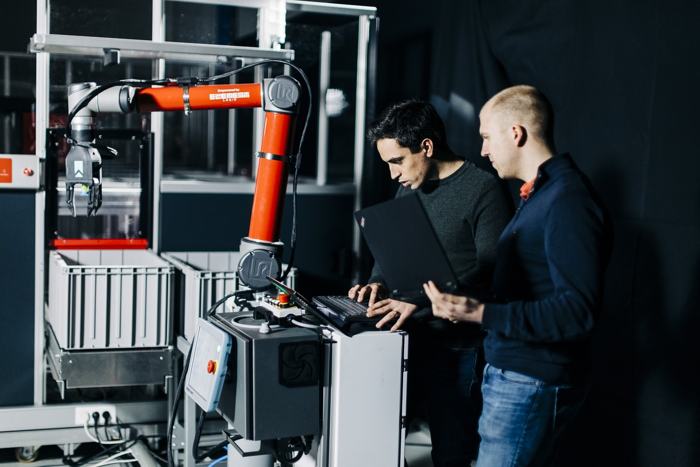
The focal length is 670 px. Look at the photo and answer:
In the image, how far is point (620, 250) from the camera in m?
2.16

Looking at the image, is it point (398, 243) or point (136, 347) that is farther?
point (136, 347)

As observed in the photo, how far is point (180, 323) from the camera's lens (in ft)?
8.38

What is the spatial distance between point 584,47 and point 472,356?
3.74 feet

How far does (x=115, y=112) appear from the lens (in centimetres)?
198

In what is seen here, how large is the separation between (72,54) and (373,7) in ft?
4.30

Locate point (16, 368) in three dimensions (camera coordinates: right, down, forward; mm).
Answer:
(-1387, 560, 2791)

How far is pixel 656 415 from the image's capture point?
2.04m

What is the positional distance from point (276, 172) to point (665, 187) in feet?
3.77

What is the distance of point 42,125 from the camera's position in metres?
2.75

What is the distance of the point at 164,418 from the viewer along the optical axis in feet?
9.53

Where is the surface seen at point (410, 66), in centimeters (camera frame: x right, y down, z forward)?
(32, -89, 358)

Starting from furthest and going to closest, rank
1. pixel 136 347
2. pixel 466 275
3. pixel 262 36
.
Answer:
pixel 262 36, pixel 136 347, pixel 466 275

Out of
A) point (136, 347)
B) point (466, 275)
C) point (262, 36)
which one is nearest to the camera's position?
point (466, 275)

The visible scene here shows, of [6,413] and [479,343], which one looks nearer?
[479,343]

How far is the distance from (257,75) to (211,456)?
1853 millimetres

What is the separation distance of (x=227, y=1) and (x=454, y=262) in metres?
1.69

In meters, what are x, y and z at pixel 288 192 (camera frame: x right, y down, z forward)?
(-0.28, -0.19, 3.02)

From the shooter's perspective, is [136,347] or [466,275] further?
[136,347]

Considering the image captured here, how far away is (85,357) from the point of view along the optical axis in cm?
233

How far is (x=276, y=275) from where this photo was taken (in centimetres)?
185

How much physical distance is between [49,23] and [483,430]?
237 cm

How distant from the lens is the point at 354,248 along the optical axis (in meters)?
3.23
